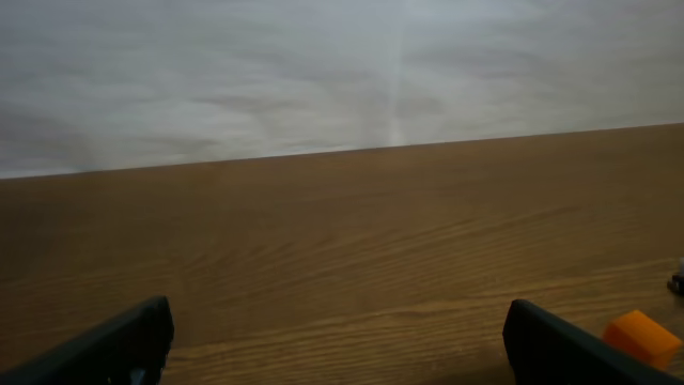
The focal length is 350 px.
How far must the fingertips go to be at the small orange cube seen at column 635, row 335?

about 9.4 inches

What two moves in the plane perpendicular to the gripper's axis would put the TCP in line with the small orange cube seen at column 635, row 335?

7.4 inches right, 4.2 inches down

